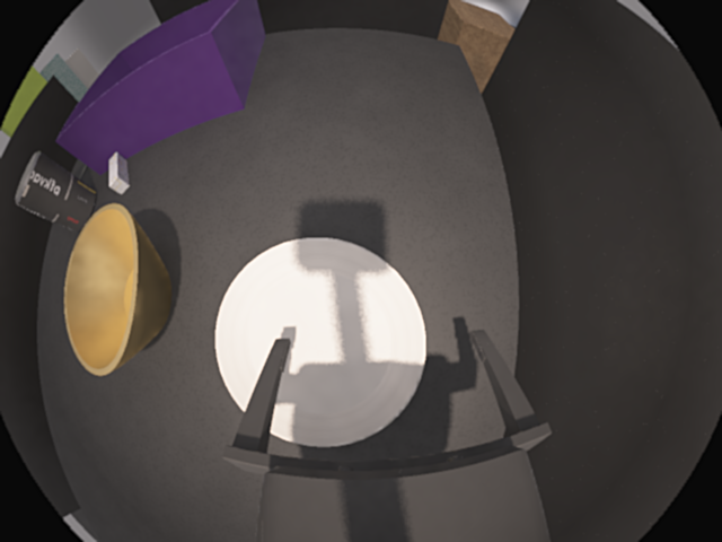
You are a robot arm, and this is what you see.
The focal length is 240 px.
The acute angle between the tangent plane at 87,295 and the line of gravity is 22°.
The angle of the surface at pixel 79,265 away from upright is 16°.
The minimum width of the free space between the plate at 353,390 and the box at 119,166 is 21.4 centimetres.
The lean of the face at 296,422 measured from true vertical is 58°.
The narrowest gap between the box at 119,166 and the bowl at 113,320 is 9.1 centimetres.
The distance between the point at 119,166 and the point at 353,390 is 34.4 centimetres.
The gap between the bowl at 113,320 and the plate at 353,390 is 4.7 centimetres.
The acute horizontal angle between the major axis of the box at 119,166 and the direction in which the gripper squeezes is 53°.
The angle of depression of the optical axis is 79°.
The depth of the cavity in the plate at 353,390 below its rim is 1.2 centimetres.
